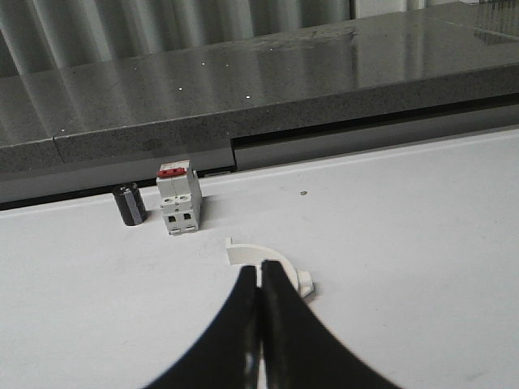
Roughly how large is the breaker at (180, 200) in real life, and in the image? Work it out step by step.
Physical size ~ 8.2 cm
Edge pixels: (174, 162), (185, 231)
Apparent size = sqrt((185 - 174)**2 + (231 - 162)**2) = 70 px
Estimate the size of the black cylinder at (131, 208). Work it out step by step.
Physical size ~ 5.2 cm
Edge pixels: (123, 184), (137, 224)
Apparent size = sqrt((137 - 123)**2 + (224 - 184)**2) = 42 px
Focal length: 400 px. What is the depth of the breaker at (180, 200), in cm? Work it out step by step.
Depth = focal length * physical size / apparent size = 400 * 8.2 / 70 = 46.9 cm
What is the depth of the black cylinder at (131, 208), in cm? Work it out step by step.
Depth = focal length * physical size / apparent size = 400 * 5.2 / 42 = 49.5 cm
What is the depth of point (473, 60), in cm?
56.7
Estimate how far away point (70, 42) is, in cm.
102.6
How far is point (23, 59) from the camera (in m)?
1.030
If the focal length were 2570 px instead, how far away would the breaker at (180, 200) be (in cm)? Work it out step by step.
Depth = focal length * physical size / apparent size = 2570 * 8.2 / 70 = 301.1 cm
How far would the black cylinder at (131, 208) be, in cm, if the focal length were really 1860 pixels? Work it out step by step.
Depth = focal length * physical size / apparent size = 1860 * 5.2 / 42 = 230.3 cm
